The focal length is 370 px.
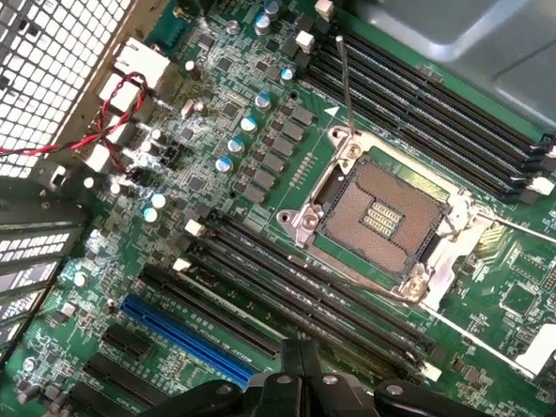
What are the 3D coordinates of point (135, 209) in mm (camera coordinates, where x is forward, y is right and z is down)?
(213, -83, 1)

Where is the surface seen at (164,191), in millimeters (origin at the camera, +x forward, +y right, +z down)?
(213, -66, -10)

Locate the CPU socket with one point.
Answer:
[377,210]

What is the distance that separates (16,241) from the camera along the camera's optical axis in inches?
6.20

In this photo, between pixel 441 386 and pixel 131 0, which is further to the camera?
pixel 441 386

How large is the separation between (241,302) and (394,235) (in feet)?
0.311

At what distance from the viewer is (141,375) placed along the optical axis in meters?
0.212

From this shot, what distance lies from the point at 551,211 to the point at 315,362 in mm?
177

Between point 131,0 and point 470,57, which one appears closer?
point 131,0

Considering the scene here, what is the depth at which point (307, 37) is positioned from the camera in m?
0.193

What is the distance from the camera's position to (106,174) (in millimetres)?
212

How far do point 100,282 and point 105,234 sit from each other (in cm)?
2.8

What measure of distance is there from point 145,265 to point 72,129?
0.272 feet

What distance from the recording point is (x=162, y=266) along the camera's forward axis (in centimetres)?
21.3

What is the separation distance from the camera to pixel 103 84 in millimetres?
183

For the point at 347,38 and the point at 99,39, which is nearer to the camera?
the point at 99,39

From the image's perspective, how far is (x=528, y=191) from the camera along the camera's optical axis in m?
0.193

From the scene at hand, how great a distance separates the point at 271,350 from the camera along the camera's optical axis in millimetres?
205
